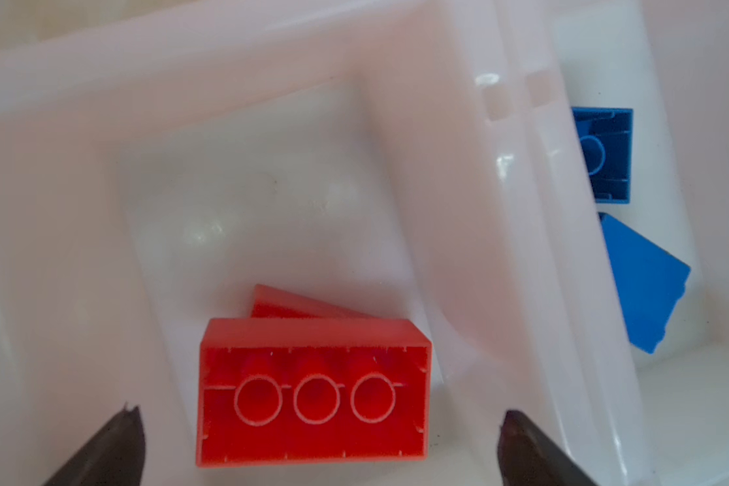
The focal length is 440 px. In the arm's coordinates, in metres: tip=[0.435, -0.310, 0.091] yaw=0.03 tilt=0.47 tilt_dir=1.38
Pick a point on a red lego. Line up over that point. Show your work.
Red lego: at (313, 390)
Spot straight below the gripper: (306, 379)
Gap right in the picture ≈ 0.003 m
Gap up in the picture ≈ -0.004 m
Picture right, in the arm's axes = (cos(yaw), sin(yaw)) = (cos(0.03), sin(0.03)) = (1.000, 0.030)
Picture up, in the arm's axes = (-sin(yaw), cos(yaw)) = (-0.030, 1.000)
Move = gap right * picture right + gap up * picture up = 0.003 * (1.000, 0.030) + (-0.004) * (-0.030, 1.000) = (0.003, -0.004) m
Goal = tip + move = (0.435, -0.310) + (0.003, -0.004) = (0.438, -0.314) m
Length of the move = sqrt(0.003^2 + (-0.004)^2) = 0.005 m
Lined up already (within 0.02 m)? 0.005 < 0.02, so yes
